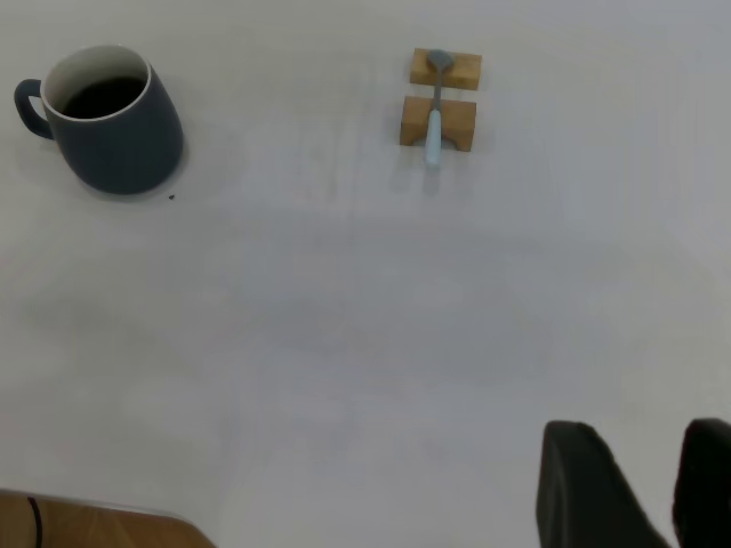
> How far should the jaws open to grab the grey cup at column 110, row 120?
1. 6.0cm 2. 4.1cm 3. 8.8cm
3.
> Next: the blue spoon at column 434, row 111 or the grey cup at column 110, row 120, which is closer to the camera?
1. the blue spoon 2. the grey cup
2.
